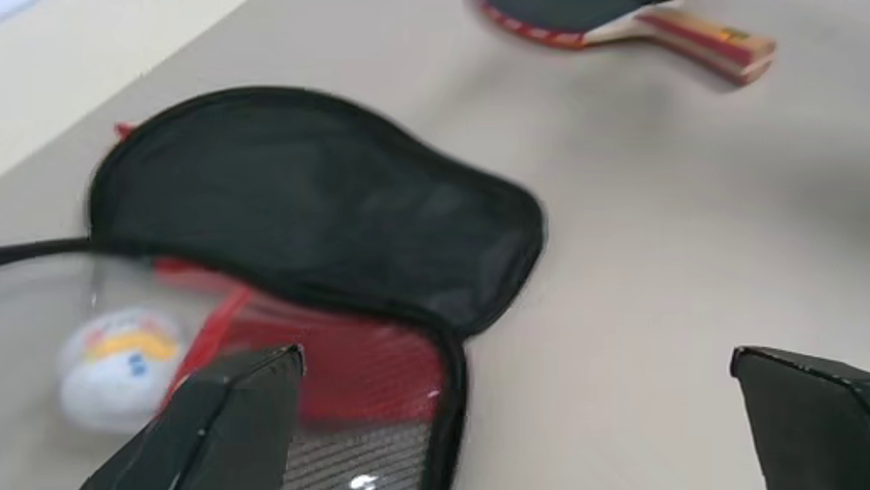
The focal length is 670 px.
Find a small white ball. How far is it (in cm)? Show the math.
Pixel: (123, 364)
Edges: (84, 430), (146, 307)
Apparent size = sqrt((146 - 84)**2 + (430 - 307)**2) = 138 px
True size ~ 5.8 cm
Depth = focal length * true size / apparent size = 670 * 5.8 / 138 = 28.2 cm
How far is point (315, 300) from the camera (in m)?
0.292
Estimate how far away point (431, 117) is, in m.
0.416
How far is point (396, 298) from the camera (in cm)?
30.5
